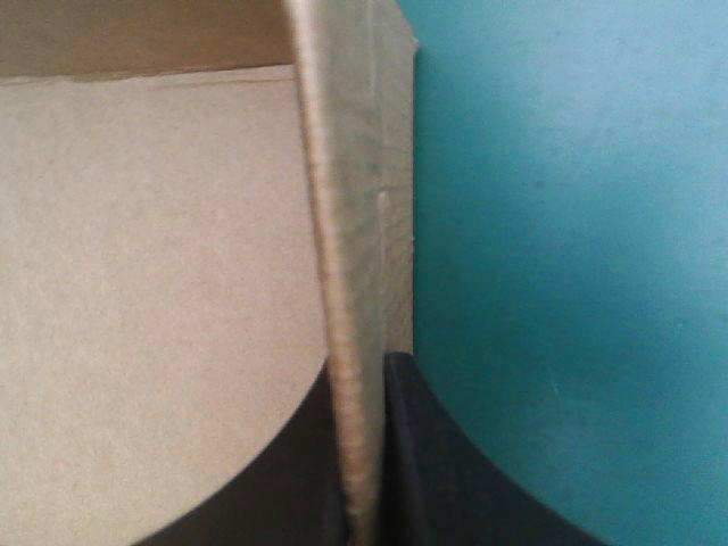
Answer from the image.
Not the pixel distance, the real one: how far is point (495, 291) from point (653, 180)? 4.8 cm
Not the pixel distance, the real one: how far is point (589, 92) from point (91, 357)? 19.2 cm
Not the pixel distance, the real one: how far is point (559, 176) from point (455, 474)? 9.5 cm
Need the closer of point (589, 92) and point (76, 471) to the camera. point (589, 92)
